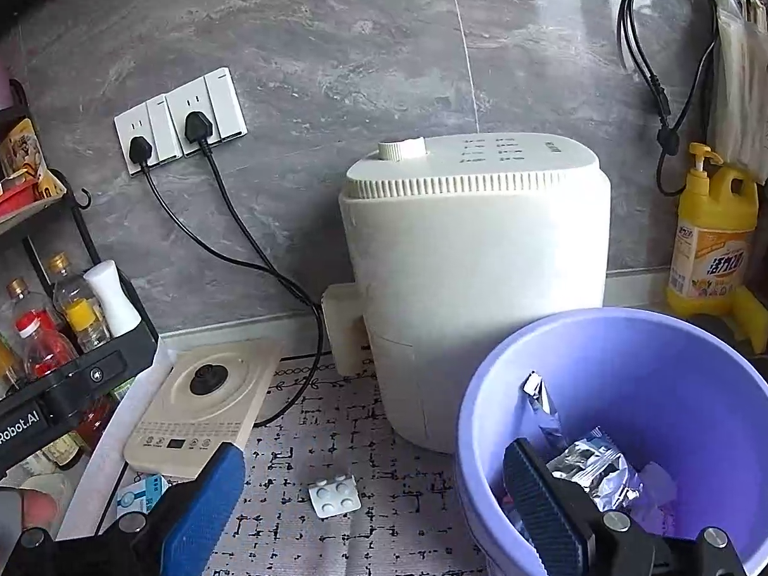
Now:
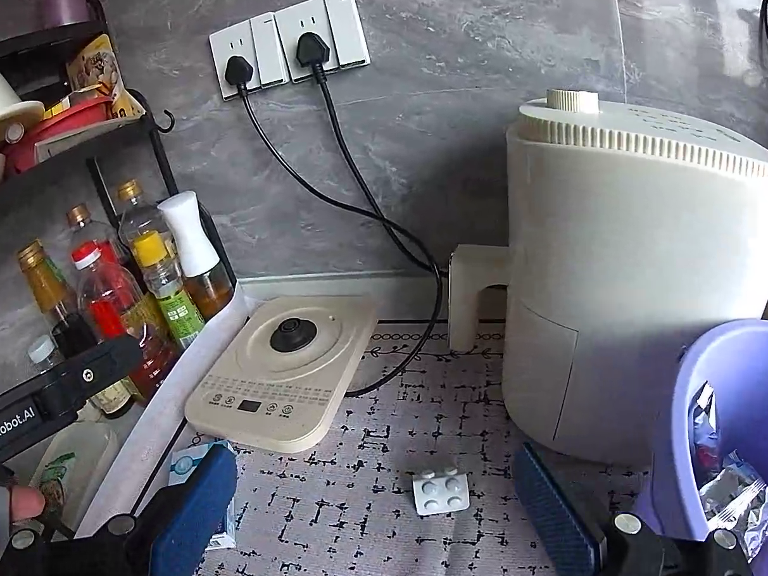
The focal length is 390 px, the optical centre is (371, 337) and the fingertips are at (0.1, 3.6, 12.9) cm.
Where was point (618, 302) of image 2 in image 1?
[443, 317]
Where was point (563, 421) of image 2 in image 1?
[429, 424]
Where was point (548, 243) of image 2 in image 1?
[376, 279]
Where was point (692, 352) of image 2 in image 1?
[497, 350]
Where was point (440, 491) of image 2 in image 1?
[332, 495]
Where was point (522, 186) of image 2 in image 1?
[353, 236]
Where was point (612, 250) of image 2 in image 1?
[432, 275]
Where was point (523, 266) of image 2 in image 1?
[367, 299]
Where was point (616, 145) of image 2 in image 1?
[423, 190]
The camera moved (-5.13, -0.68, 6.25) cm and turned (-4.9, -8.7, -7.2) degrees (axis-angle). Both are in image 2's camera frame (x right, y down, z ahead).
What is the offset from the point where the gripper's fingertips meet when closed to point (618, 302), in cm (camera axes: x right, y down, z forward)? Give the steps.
In image 1: (443, 317)
Lens distortion: too large to triangulate
Estimated depth ~ 18.4 cm
Right of the camera ~ 13.7 cm
Down from the camera ~ -2.0 cm
From the fingertips = (right, down, depth) - fingertips = (13.7, -2.0, 18.4) - (0.1, 3.6, 12.9) = (13.6, -5.6, 5.5) cm
Between the fingers? no
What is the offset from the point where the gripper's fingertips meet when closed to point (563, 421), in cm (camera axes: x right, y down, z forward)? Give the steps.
In image 1: (429, 424)
Lens distortion: too large to triangulate
Estimated depth ~ 26.1 cm
Right of the camera ~ 14.3 cm
Down from the camera ~ 6.2 cm
From the fingertips = (right, down, depth) - fingertips = (14.3, 6.2, 26.1) - (0.1, 3.6, 12.9) = (14.2, 2.6, 13.2) cm
Between the fingers? no
